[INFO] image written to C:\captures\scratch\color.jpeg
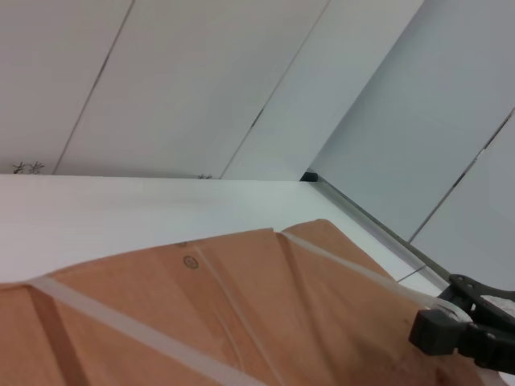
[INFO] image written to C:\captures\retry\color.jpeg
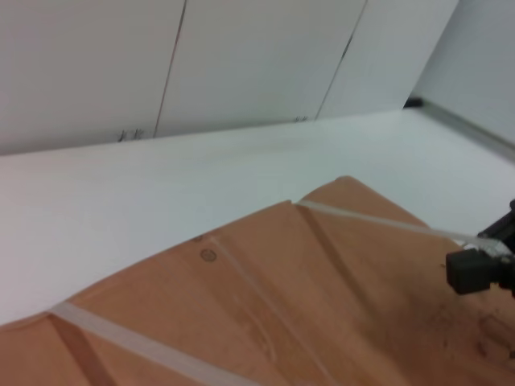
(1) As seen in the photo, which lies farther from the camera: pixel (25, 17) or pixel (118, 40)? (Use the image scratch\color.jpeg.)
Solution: pixel (118, 40)
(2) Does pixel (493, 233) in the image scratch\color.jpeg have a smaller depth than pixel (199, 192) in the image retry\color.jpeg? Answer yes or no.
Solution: No
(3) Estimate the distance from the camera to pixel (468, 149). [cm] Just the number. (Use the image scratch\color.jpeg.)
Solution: 95.8
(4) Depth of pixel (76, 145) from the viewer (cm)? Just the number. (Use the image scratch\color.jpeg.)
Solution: 62.8
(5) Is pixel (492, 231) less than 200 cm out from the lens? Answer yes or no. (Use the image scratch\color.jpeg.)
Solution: Yes
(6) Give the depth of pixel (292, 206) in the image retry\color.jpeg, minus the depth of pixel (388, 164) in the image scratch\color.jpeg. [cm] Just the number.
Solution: -51.8
